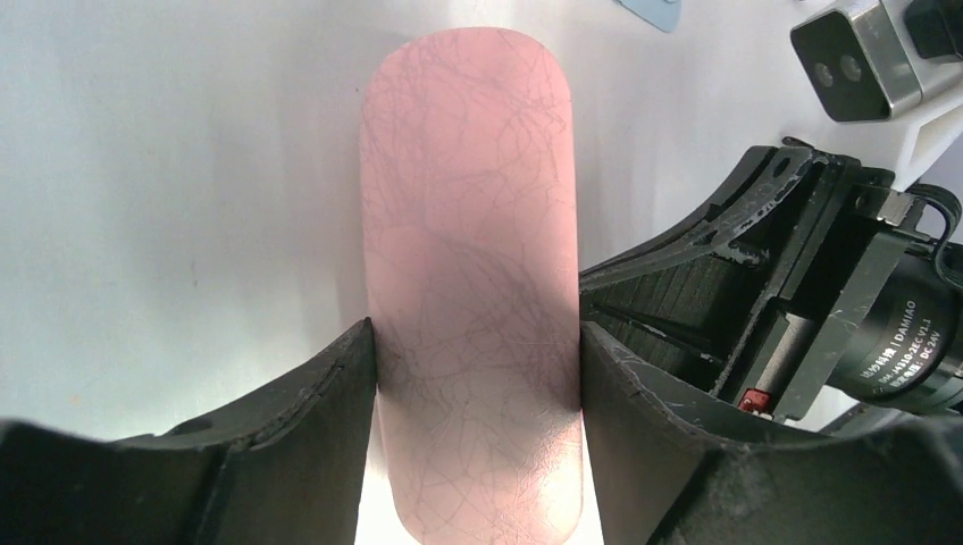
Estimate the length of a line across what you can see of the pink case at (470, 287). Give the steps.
Actual size ≈ 5.8 cm
Edge pixels: (367, 291), (577, 284)
Size in pixels = √((577 − 367)² + (291 − 284)²) = 210 px
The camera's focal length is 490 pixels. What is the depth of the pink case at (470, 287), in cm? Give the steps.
Distance from the camera = focal length × actual size ÷ size in pixels = 490 × 5.8 ÷ 210 = 13.5 cm
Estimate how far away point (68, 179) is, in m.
0.121
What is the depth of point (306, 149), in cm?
15.5
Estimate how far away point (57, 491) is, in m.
0.040
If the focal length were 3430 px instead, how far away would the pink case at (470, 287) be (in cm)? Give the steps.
Distance from the camera = focal length × actual size ÷ size in pixels = 3430 × 5.8 ÷ 210 = 94.7 cm
